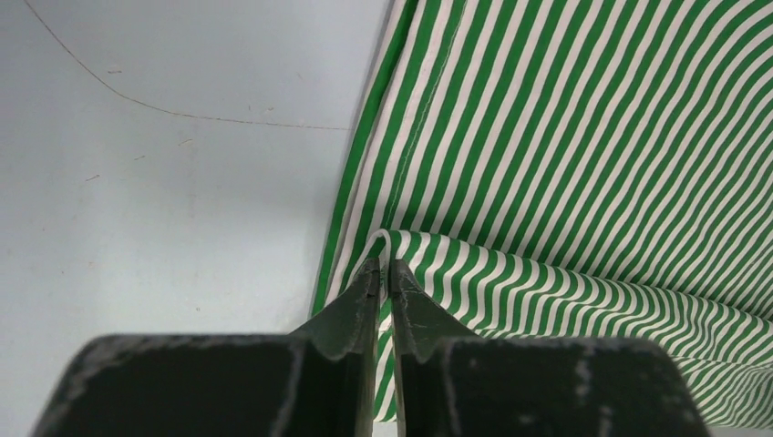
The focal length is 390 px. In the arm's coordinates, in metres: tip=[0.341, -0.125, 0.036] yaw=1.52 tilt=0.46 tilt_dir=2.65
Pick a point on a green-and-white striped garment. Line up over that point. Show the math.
Green-and-white striped garment: pixel (559, 168)
Spot straight below the gripper: (378, 249)
Gap right in the image: about 0.084 m
Gap up in the image: about 0.026 m
Image right, in the arm's axes = (cos(yaw), sin(yaw)) = (cos(1.52), sin(1.52)) = (0.051, 0.999)
Image up, in the arm's axes = (-sin(yaw), cos(yaw)) = (-0.999, 0.051)
Move = gap right * image right + gap up * image up = 0.084 * (0.051, 0.999) + 0.026 * (-0.999, 0.051) = (-0.022, 0.085) m
New position = tip + move = (0.341, -0.125) + (-0.022, 0.085) = (0.319, -0.040) m
Length of the move = sqrt((-0.022)^2 + 0.085^2) = 0.088 m
Lined up before the move (within 0.02 m)? 0.088 >= 0.02, so no
